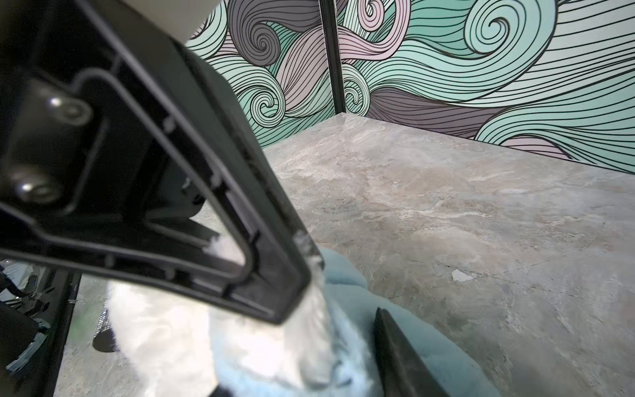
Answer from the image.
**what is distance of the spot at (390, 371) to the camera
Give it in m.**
~0.066 m

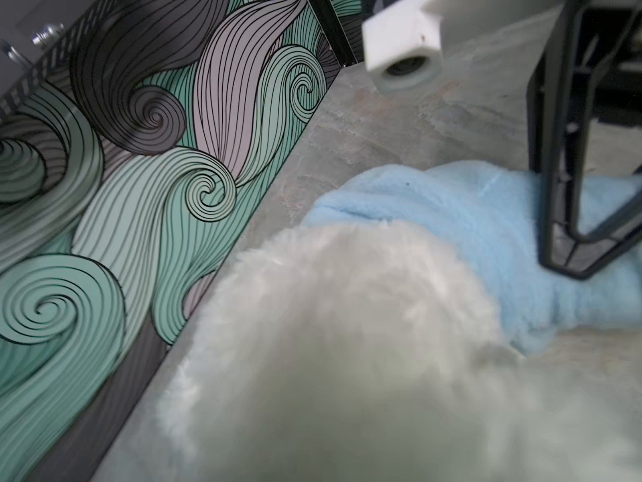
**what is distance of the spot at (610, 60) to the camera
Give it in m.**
~0.102 m

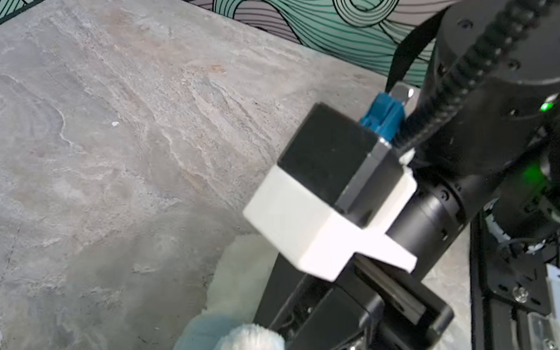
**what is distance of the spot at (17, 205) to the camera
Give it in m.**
~0.353 m

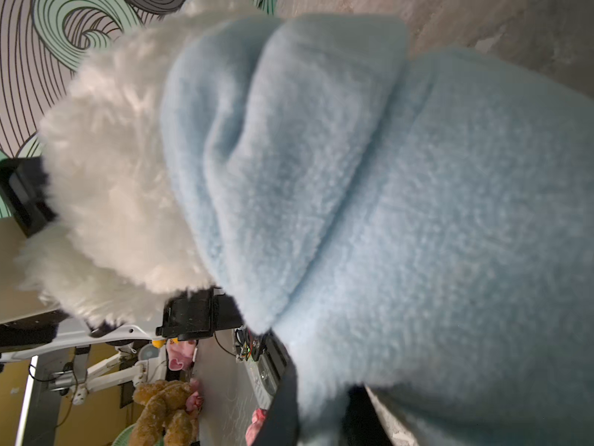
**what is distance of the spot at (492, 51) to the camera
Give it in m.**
~0.182 m

